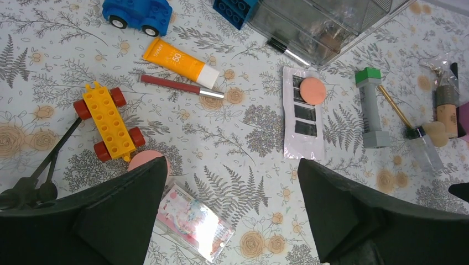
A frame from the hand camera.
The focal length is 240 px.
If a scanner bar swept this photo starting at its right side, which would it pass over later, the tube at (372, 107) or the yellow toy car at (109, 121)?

The yellow toy car.

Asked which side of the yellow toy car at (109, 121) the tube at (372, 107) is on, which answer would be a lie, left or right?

Left.

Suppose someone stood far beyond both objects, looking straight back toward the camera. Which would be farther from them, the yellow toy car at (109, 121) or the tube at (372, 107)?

The yellow toy car.

